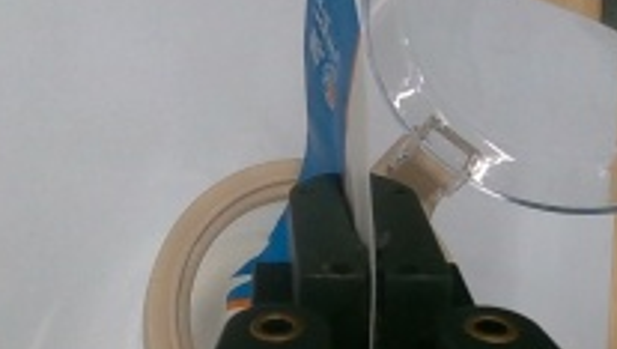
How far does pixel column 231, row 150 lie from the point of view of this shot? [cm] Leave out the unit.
26.3
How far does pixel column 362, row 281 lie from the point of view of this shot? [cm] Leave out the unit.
8.7
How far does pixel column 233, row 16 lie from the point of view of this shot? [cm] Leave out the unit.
28.7
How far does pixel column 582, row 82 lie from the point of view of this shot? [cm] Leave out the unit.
33.4
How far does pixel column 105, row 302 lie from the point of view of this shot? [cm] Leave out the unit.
22.8
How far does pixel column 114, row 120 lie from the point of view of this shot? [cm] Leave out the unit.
25.5
